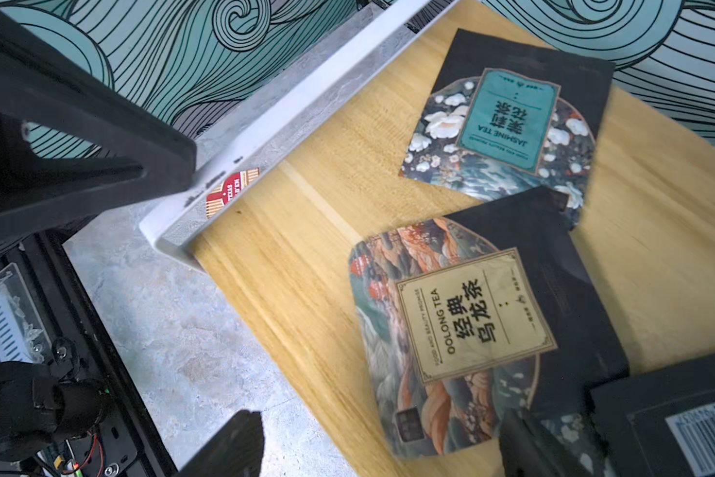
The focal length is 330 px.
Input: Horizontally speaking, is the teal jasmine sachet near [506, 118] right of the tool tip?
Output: yes
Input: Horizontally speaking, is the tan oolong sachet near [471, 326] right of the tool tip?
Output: yes
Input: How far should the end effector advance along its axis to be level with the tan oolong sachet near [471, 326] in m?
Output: Approx. 0.039 m.
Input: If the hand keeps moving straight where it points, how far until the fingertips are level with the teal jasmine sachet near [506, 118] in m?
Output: That'd be 0.103 m.
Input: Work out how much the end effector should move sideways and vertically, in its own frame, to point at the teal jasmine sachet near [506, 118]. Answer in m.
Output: It's 0.061 m to the right and 0.066 m up.
